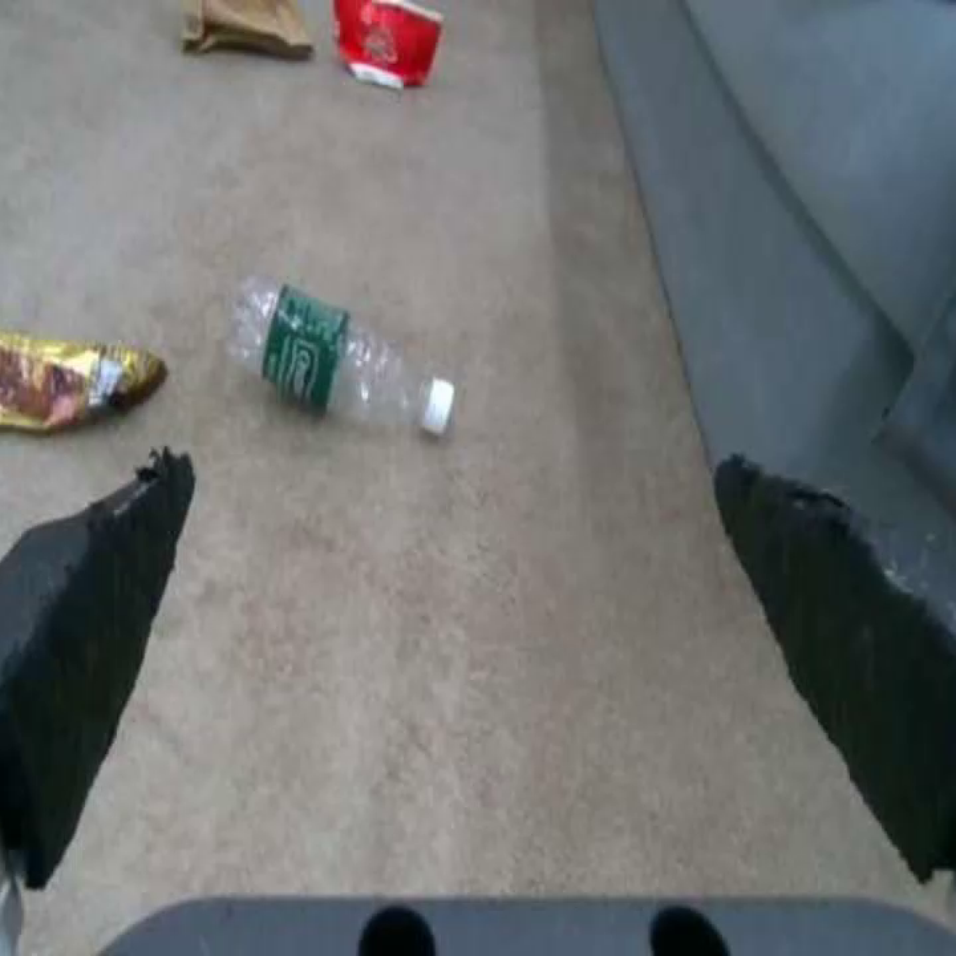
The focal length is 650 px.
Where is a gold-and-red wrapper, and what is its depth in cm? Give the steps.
Pixel: (5, 377)
Edges: (0, 428), (15, 332)
Apparent size = √((15 - 0)² + (428 - 332)²) = 97 px
Real size ≈ 7.1 cm
Distance = focal length · real size / apparent size = 650 · 7.1 / 97 = 47.6 cm
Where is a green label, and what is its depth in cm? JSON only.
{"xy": [332, 359], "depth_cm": 48.4}
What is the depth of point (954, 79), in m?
0.301
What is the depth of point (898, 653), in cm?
8.3
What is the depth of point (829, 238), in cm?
39.4
